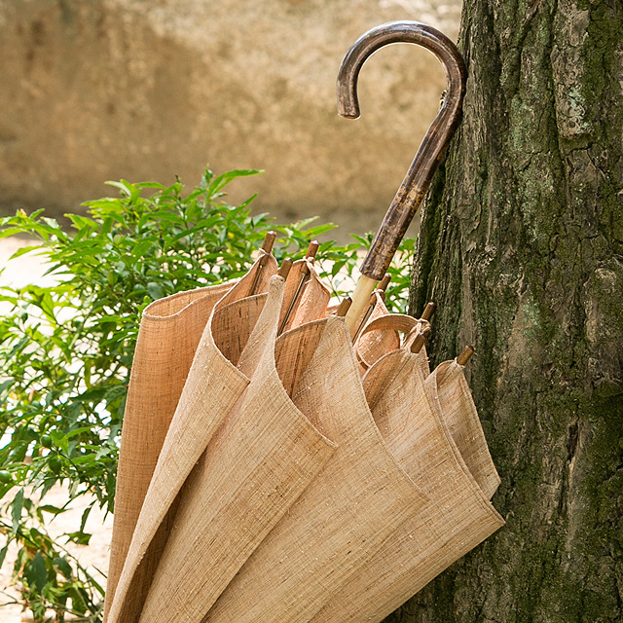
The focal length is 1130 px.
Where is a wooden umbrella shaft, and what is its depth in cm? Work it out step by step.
Pixel: (425, 149)
Endpoints: (349, 327), (417, 23)
Apparent span = sqrt((417 - 349)**2 + (327 - 23)**2) = 312 px
Physical span ~ 26.6 cm
Distance from the camera = focal length * physical span / apparent span = 1130 * 26.6 / 312 = 96.3 cm
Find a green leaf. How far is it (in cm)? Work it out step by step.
Pixel: (17, 509)
Endpoints: (14, 531), (20, 489)
Apparent span = sqrt((20 - 14)**2 + (531 - 489)**2) = 42 px
Physical span ~ 4.8 cm
Distance from the camera = focal length * physical span / apparent span = 1130 * 4.8 / 42 = 129.1 cm
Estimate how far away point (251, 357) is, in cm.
93.3
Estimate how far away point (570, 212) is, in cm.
94.1
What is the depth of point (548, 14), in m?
0.933
